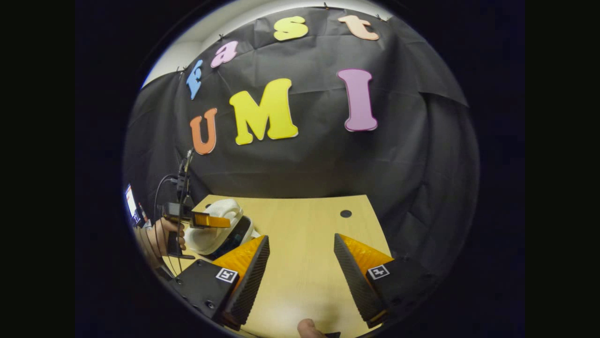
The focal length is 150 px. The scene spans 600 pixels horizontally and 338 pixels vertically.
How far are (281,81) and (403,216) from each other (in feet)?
3.787

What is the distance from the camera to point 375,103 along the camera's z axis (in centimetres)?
57.0

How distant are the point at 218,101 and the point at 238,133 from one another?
0.917 ft

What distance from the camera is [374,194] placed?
793 mm

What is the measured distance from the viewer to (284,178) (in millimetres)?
838

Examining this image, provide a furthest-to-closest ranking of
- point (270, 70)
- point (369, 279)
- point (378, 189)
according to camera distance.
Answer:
1. point (378, 189)
2. point (270, 70)
3. point (369, 279)

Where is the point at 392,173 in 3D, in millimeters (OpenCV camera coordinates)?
(501, -57, 719)

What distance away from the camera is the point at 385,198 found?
0.796 meters

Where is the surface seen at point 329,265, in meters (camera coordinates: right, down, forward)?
(0.105, 0.321, 0.452)

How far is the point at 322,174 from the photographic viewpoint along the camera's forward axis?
2.591 feet

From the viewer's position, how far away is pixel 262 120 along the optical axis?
2.311 ft

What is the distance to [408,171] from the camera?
2.271 feet

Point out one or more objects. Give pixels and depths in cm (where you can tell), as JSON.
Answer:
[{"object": "white suitcase", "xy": [216, 230]}, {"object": "wooden table", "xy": [309, 244], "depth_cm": 56.9}]

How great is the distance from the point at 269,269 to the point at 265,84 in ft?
3.024

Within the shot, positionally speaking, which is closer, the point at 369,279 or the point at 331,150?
the point at 369,279

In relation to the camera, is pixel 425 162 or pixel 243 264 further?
pixel 425 162

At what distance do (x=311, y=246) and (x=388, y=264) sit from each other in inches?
20.86

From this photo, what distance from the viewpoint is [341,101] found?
59.2cm
